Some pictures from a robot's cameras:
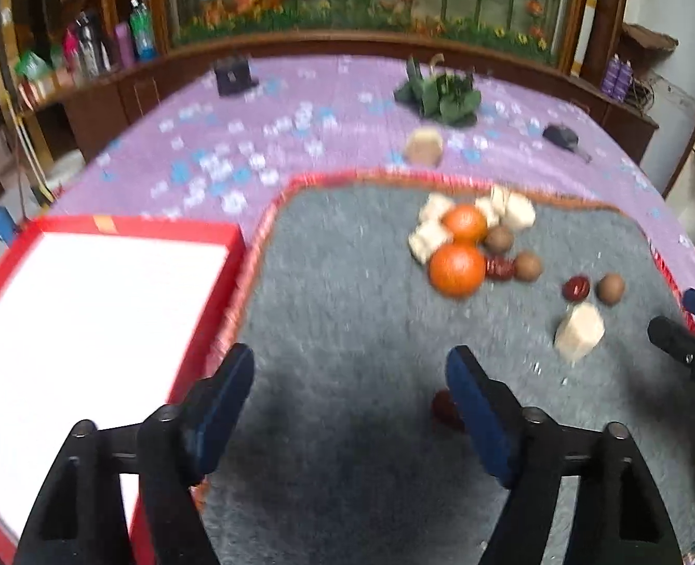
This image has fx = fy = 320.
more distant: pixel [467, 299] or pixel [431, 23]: pixel [431, 23]
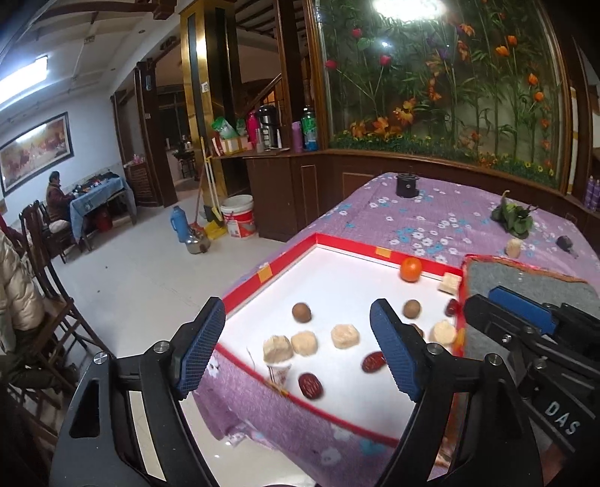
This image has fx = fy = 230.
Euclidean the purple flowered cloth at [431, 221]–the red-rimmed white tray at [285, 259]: 36.1 cm
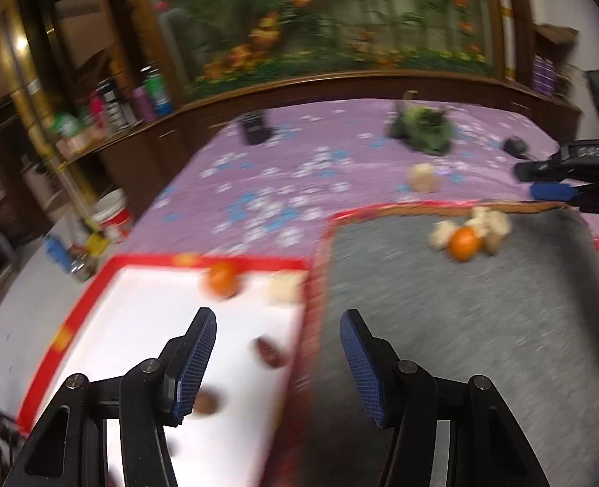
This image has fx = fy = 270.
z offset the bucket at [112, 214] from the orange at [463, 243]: 136.5 cm
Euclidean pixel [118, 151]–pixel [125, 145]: 8.2 cm
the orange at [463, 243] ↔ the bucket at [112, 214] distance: 201.7 cm
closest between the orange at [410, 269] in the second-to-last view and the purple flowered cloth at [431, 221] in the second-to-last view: the orange
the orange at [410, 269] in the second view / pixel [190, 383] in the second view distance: 30.3 cm
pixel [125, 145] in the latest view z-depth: 125.4 cm
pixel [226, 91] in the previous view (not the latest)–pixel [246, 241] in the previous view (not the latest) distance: 149.7 cm
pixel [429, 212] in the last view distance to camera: 28.0 cm
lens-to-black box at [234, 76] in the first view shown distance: 41.6 cm
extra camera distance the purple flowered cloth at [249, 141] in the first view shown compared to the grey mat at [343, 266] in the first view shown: 12.2 cm
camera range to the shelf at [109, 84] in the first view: 90.8 cm
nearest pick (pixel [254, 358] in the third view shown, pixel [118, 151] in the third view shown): pixel [254, 358] in the third view shown
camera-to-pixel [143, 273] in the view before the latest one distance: 173.5 cm
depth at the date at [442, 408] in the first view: 14.5 cm
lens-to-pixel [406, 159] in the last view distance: 39.1 cm
